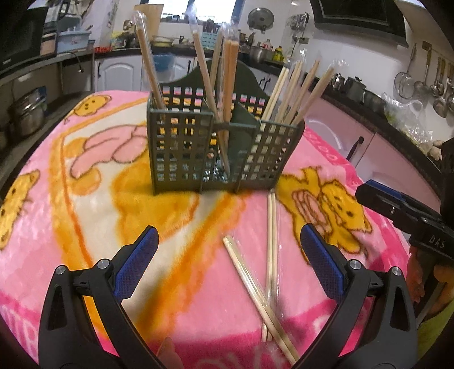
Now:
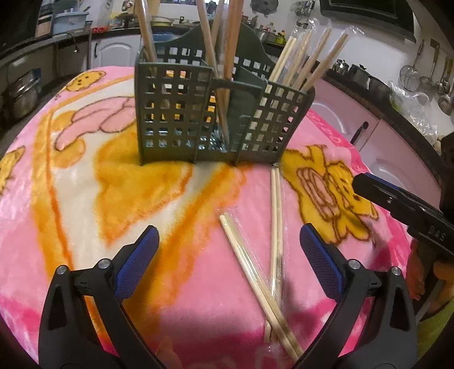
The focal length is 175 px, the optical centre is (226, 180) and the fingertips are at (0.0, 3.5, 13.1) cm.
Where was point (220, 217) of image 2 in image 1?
[223, 239]
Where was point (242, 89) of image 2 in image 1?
[239, 129]
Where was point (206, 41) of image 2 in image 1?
[207, 86]
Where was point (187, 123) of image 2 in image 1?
[193, 160]
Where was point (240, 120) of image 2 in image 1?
[239, 155]
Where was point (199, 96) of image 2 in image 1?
[202, 137]
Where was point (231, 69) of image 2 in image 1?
[230, 107]
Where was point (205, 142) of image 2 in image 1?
[208, 174]
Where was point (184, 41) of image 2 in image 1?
[186, 81]
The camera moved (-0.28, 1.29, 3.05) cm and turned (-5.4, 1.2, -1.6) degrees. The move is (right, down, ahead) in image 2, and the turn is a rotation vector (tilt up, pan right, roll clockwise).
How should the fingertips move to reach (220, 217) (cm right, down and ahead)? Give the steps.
Same point in image 1: (223, 239)
Lens distortion: small
Without the rotation = (223, 239) rotated by (5.4, -1.2, 1.6) degrees = (218, 221)
Parallax in y = 221 - 217 = 4 px, too small to triangulate
Estimated depth ≈ 15.1 cm
Right of the camera = (x - centre x) * depth / focal length = (220 - 226) * 15.1 / 175 = -0.5 cm
Down from the camera = (y - centre y) * depth / focal length = (217 - 180) * 15.1 / 175 = 3.2 cm
From the fingertips = (right, down, depth) - fingertips = (-0.5, 3.2, 15.1) - (0.0, 3.5, 13.1) = (-0.5, -0.3, 2.0) cm
Between the fingers? no
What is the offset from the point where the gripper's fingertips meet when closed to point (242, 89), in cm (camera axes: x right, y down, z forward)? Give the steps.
Same point in image 1: (239, 129)
Lens distortion: too large to triangulate
Estimated depth ≈ 14.2 cm
Right of the camera ≈ 1.4 cm
Down from the camera ≈ -8.2 cm
From the fingertips = (right, down, depth) - fingertips = (1.4, -8.2, 14.2) - (0.0, 3.5, 13.1) = (1.4, -11.7, 1.1) cm
Between the fingers? no
